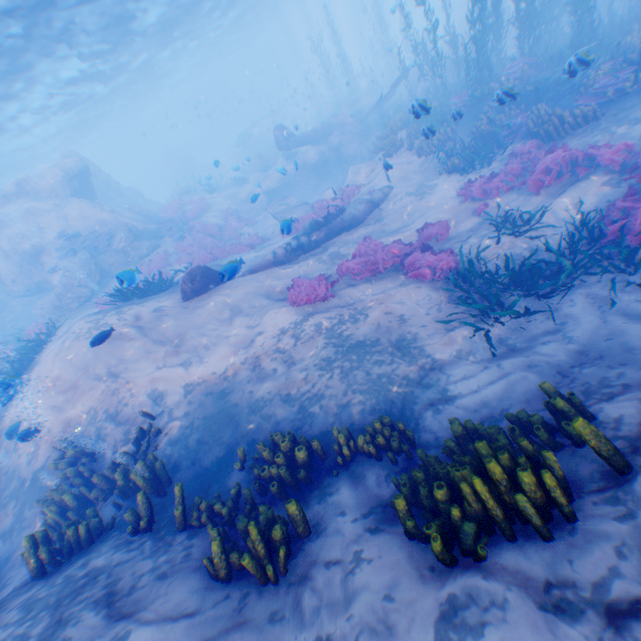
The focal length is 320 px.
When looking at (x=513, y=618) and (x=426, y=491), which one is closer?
(x=513, y=618)

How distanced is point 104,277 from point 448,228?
1866 cm

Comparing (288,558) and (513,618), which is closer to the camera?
(513,618)

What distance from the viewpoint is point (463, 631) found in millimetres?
2461

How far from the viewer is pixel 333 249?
1244 cm

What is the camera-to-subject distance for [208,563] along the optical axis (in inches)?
160

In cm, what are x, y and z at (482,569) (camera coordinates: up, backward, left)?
(-229, -295, -149)

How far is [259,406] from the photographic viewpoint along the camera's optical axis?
7273mm

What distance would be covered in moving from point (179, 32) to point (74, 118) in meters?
15.4

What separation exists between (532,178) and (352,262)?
5620mm

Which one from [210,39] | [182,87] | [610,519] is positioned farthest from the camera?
[182,87]

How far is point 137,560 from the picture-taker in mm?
4473

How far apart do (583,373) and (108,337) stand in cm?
1057

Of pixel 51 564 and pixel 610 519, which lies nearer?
pixel 610 519

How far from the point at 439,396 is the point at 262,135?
41.0 m

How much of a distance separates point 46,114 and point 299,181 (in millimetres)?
22828

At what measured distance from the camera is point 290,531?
454cm

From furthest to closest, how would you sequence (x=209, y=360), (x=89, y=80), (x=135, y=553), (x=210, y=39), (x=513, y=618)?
(x=210, y=39) > (x=89, y=80) > (x=209, y=360) > (x=135, y=553) > (x=513, y=618)

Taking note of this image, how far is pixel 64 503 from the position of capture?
6660mm

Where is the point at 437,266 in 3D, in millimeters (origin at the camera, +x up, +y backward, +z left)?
(1476, -8828, -3214)

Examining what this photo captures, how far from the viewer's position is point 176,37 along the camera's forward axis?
96.1ft

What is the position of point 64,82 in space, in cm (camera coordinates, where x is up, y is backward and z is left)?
(1749, -2356, 1881)

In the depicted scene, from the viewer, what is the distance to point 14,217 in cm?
2108
